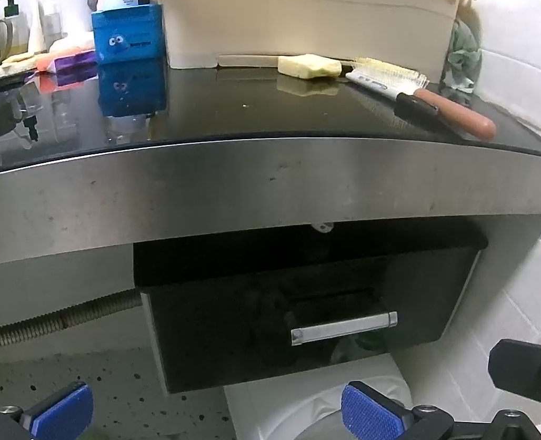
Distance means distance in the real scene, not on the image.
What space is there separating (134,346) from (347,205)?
35.22 inches

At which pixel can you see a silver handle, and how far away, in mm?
[343, 326], 446 mm

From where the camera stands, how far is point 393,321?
46.1 centimetres

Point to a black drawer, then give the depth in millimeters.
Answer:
[303,326], 435 millimeters

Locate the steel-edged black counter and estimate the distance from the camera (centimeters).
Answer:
(167, 178), 24.3 centimeters

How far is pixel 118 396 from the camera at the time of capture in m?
0.861

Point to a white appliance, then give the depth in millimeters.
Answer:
(318,430), 583 millimeters

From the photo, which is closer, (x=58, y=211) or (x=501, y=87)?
(x=58, y=211)

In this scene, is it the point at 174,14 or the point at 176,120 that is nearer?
the point at 176,120

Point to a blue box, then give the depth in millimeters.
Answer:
(127, 35), 451 millimeters

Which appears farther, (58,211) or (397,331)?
(397,331)

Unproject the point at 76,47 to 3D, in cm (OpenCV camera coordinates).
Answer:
(-25.7, -25.5, 46.6)

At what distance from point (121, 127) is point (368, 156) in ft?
0.568

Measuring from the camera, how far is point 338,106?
32.0cm

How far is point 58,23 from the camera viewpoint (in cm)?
53.6

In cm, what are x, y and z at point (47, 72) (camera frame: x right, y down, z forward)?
(-29.8, -22.2, 46.0)

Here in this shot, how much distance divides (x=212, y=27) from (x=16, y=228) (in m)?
0.299

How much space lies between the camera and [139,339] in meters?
0.990

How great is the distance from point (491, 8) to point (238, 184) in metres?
0.468

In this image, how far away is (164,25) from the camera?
1.286 feet

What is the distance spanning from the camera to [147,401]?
0.858 meters

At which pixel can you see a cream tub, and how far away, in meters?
(303, 4), 0.401 meters

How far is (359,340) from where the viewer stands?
1.679 ft
